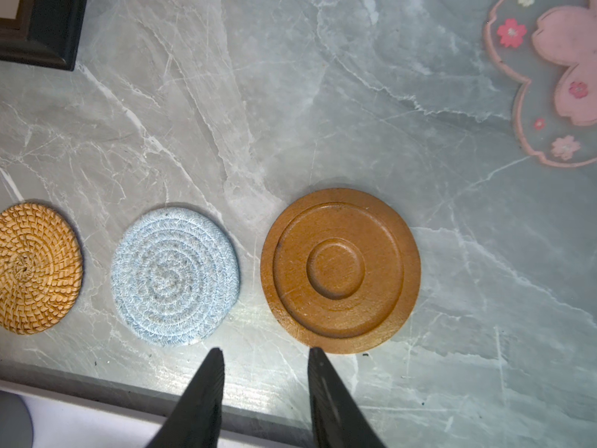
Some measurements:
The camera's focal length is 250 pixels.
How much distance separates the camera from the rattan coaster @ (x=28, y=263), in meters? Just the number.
0.224
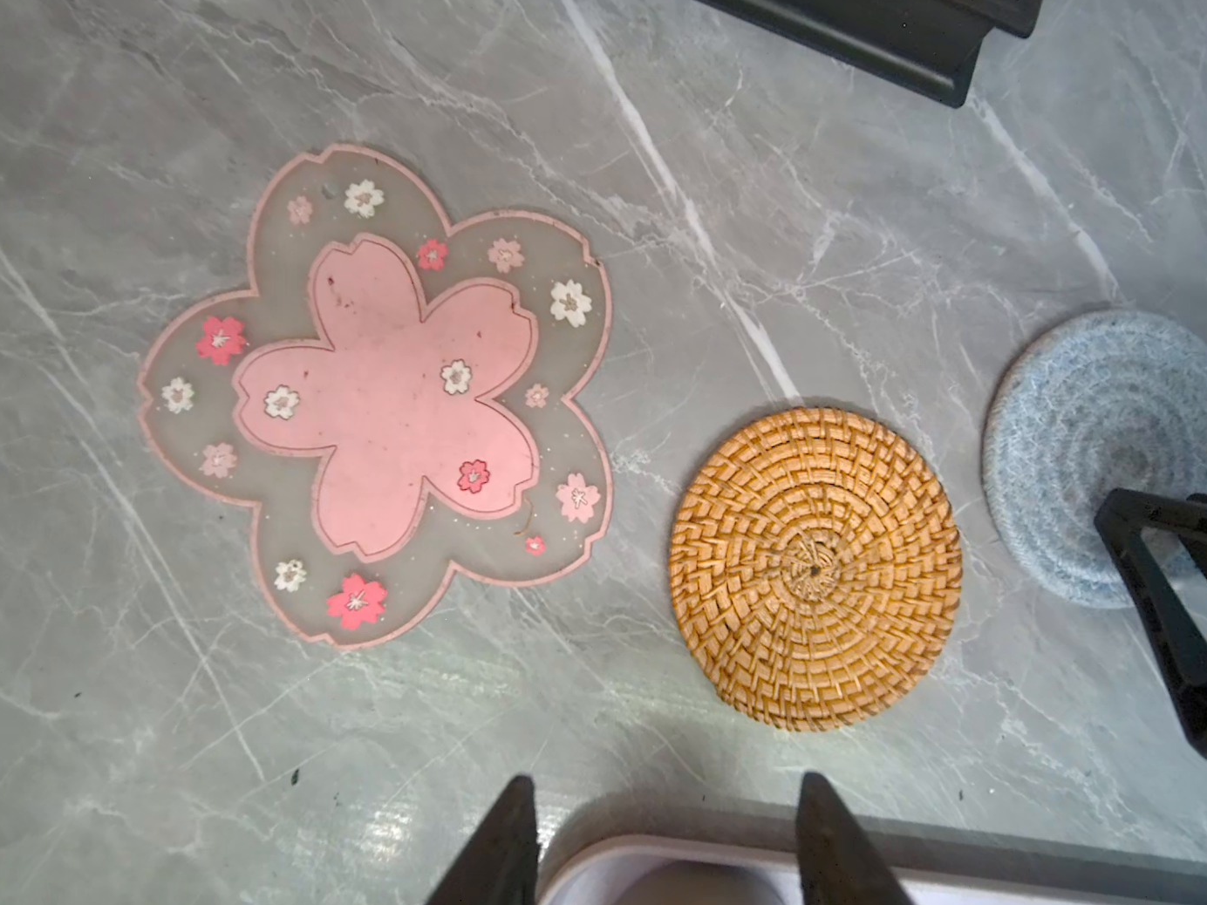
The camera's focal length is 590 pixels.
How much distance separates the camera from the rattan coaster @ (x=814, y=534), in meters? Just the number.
0.210
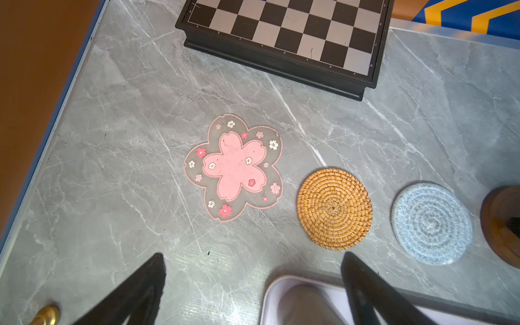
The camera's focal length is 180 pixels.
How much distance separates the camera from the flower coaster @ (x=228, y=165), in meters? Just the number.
0.281
